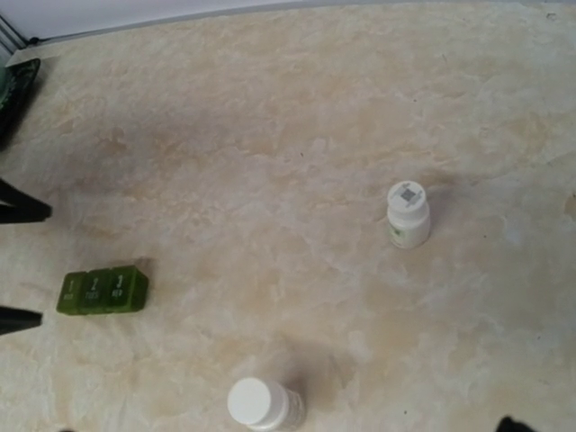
Question: What's the small white vial at (409, 209)'s width?
Answer: 2.9 cm

Question: The white bottle at (261, 405) or the small white vial at (409, 209), which one's closer?
Answer: the white bottle

